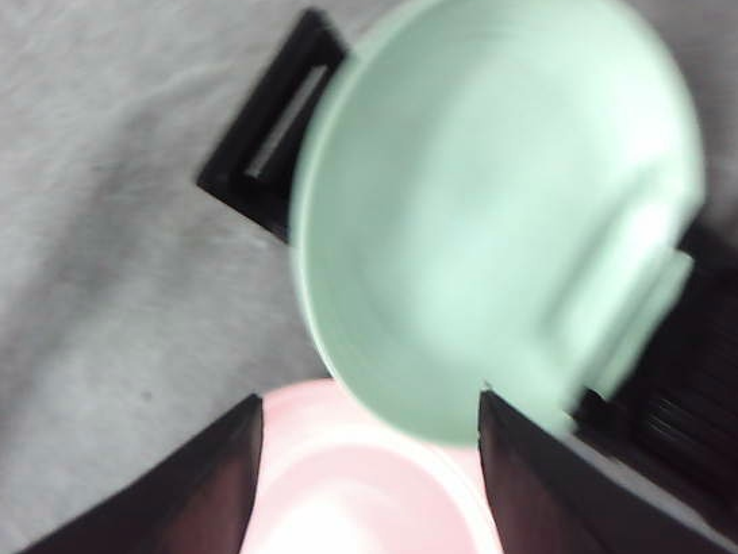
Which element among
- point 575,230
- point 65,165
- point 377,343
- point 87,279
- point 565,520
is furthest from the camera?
point 65,165

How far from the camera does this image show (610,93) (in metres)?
0.274

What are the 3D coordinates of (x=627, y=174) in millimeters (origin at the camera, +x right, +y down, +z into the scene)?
(122, -48, 288)

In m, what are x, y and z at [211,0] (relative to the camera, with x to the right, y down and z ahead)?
(-0.120, -0.210, 0.462)

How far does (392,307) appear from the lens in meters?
0.261

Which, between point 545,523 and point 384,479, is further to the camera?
point 384,479

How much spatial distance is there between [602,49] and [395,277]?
5.21 inches

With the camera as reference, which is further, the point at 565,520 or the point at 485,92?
the point at 485,92

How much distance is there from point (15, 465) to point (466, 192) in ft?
1.190

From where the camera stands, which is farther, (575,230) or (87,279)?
(87,279)

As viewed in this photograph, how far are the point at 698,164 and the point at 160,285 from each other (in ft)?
1.100

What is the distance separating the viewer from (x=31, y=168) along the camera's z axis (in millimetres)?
481

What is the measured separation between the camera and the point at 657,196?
283 millimetres

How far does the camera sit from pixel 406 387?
26.1 cm

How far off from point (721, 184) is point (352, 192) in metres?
0.203

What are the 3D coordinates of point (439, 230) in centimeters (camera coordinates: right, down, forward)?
(3.1, -2.1, 26.7)

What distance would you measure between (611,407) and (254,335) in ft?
0.690

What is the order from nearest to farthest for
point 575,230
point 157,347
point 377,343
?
point 377,343, point 575,230, point 157,347

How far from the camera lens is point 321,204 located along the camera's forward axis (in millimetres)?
226

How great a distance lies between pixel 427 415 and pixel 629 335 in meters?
0.108

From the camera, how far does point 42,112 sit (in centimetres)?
49.3

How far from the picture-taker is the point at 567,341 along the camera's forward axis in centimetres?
29.3

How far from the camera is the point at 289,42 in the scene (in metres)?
0.338
